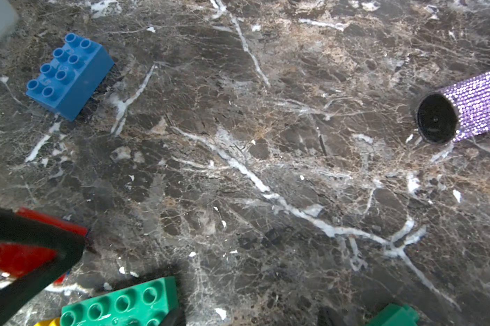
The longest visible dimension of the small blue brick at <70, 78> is 6.3cm.
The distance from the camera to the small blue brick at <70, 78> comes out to 19.0cm.
